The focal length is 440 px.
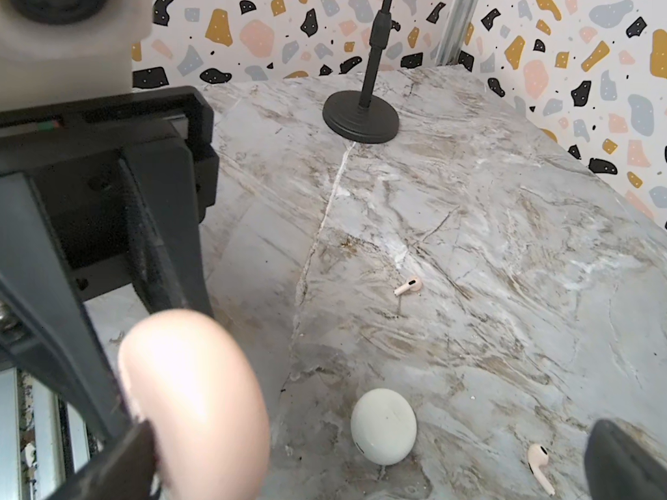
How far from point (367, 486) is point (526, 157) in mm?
519

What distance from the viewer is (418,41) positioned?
32.82 inches

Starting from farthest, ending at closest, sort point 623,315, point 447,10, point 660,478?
point 447,10 → point 623,315 → point 660,478

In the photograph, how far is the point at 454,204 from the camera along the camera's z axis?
21.60 inches

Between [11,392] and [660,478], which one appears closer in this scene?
[660,478]

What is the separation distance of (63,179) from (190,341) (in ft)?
0.234

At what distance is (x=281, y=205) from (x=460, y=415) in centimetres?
26.8

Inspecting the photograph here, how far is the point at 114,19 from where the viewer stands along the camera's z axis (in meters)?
0.098

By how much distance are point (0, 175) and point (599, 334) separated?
1.648ft

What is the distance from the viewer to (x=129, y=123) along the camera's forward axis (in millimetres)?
148

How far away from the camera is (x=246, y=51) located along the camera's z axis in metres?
0.694

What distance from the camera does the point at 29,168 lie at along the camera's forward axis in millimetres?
128

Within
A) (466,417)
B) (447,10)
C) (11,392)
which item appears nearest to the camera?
(11,392)

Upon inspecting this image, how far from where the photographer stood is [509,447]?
361mm

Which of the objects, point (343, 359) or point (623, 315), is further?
point (623, 315)

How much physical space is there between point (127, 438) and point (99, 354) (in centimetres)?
3.4

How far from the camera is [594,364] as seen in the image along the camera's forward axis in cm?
42.4

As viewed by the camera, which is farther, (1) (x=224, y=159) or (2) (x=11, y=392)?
(1) (x=224, y=159)

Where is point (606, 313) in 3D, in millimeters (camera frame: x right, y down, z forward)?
(303, 64, 471)

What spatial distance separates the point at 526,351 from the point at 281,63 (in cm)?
57.6

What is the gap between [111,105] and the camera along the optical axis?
150 millimetres

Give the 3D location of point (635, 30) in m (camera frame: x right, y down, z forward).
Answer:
(0.444, -0.302, 0.573)

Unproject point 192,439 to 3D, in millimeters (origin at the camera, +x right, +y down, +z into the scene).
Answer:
(-28, 35, 97)
